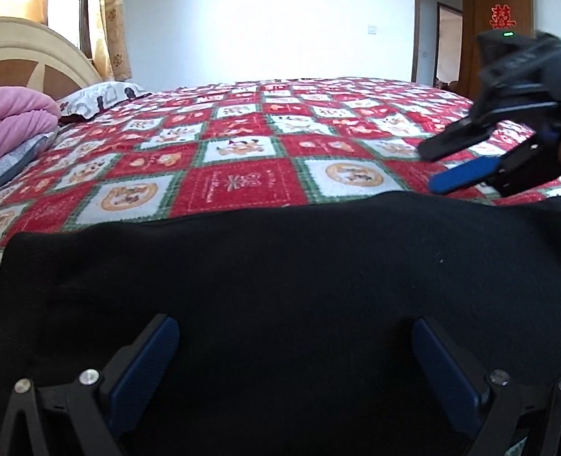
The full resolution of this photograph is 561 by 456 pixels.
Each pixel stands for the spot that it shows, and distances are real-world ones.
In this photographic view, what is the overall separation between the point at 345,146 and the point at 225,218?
218 millimetres

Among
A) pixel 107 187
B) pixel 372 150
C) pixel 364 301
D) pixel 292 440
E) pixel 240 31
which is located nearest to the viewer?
pixel 292 440

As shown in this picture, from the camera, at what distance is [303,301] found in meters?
0.108

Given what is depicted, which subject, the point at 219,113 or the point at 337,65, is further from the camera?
the point at 337,65

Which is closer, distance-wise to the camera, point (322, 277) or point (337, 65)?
point (322, 277)

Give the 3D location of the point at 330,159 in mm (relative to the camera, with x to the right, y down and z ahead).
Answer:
(48, -67, 265)

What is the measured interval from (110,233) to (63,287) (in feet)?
0.130

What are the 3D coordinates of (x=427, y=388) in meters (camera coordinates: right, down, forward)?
(0.053, 0.059, 0.080)

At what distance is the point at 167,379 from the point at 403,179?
9.33 inches

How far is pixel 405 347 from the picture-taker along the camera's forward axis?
0.305 ft

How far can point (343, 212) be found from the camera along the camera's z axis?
145 mm

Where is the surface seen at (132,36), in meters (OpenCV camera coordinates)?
(-1.234, -1.573, 1.652)

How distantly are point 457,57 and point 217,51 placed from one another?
12.171 feet

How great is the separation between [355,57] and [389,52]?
355mm

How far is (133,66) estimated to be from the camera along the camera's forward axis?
1805 mm

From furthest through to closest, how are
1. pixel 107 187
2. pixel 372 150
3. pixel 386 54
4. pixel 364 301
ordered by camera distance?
pixel 386 54 → pixel 372 150 → pixel 107 187 → pixel 364 301

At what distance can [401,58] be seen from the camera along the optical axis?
207.9 centimetres

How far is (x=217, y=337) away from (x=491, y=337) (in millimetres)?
121

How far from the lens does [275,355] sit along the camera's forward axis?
0.307ft

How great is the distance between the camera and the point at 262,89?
816 mm

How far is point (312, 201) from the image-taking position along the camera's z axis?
0.630 feet

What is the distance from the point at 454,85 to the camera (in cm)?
334.6

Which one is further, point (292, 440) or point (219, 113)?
point (219, 113)
